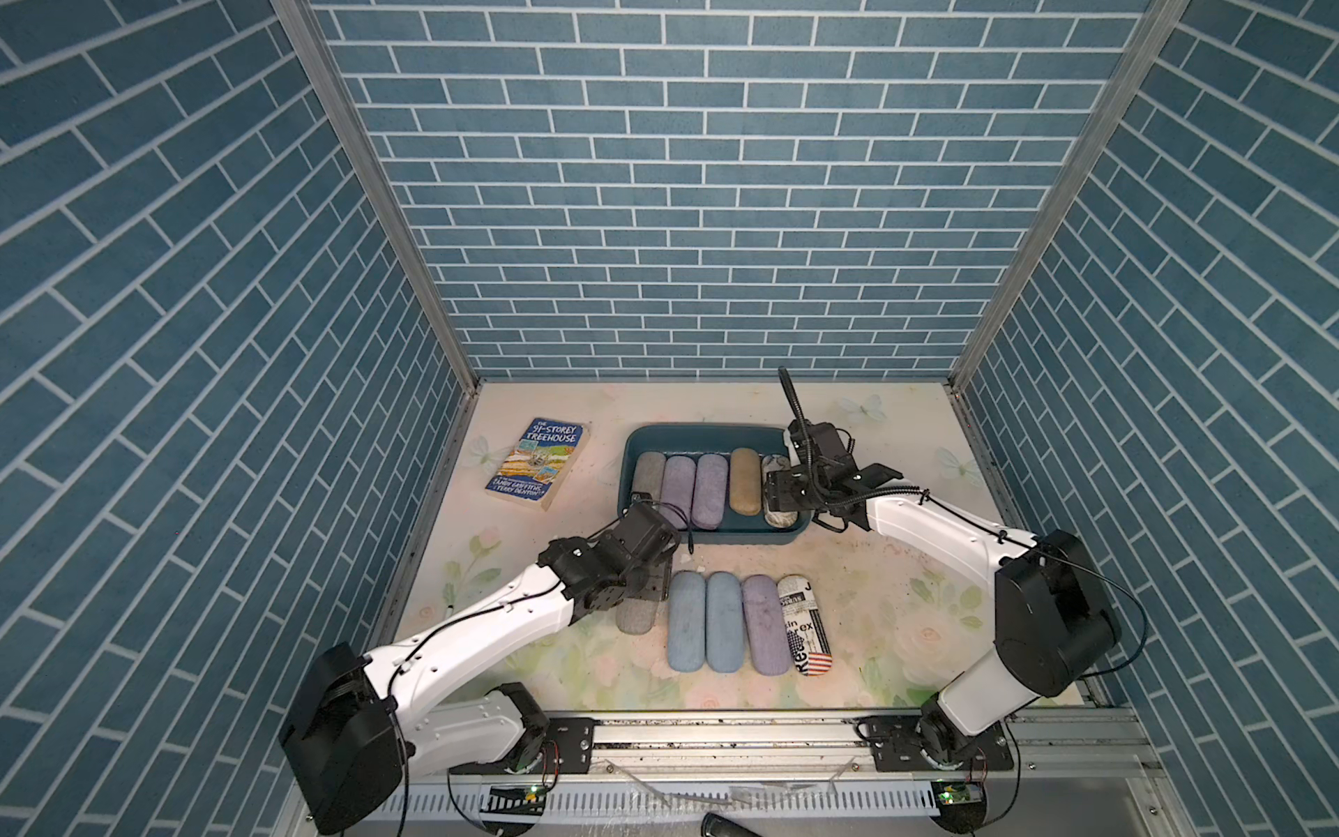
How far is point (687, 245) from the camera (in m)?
1.00
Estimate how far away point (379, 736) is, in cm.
38.7
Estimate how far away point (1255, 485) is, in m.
0.61
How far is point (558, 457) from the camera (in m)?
1.06
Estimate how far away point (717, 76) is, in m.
0.78
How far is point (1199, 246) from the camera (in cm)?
67.4
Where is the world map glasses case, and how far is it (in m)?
(779, 519), 0.966 m
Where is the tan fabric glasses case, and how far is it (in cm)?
(745, 462), 105.3 cm
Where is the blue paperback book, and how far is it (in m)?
(537, 466), 1.043 m
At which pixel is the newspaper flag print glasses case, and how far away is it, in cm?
(806, 636), 82.6 cm
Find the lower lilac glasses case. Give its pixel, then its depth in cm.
(771, 650), 81.1 cm
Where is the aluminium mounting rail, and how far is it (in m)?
(1079, 745), 0.774 m
